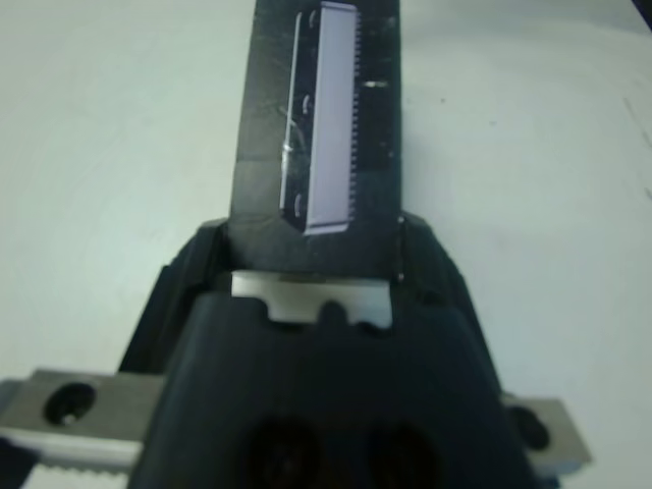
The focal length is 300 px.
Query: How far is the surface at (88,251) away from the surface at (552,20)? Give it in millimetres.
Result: 348 mm
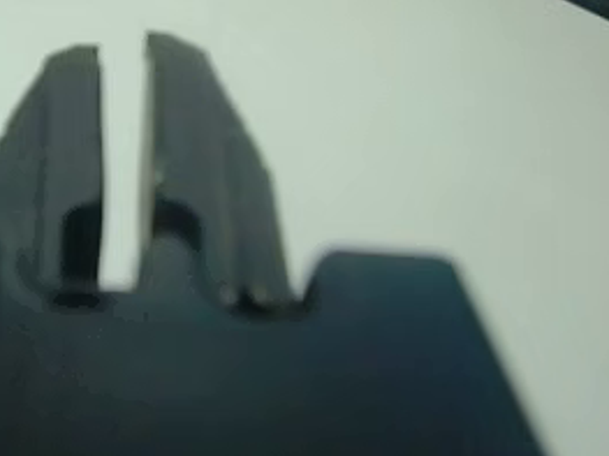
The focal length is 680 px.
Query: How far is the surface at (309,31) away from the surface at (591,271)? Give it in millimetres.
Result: 326 mm
